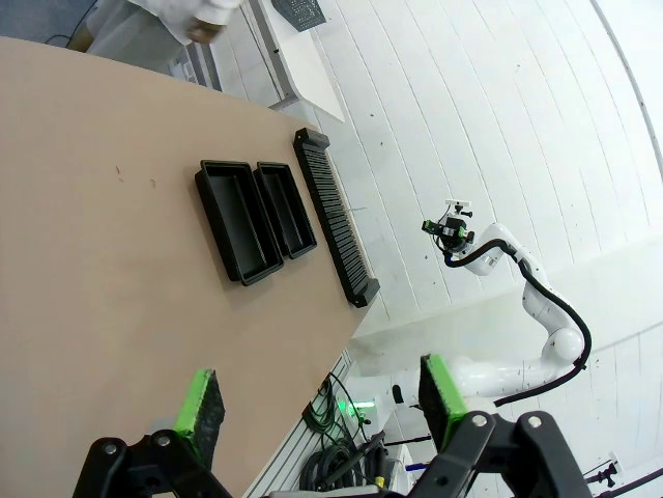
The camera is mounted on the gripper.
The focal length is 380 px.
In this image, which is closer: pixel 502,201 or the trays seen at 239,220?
the trays seen at 239,220
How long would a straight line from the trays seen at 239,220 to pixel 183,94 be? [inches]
approx. 9.0 inches
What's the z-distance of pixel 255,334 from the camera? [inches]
approx. 21.3 inches
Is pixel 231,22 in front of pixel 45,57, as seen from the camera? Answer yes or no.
no
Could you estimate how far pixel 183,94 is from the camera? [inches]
approx. 21.1 inches
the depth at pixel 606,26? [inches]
approx. 58.0 inches
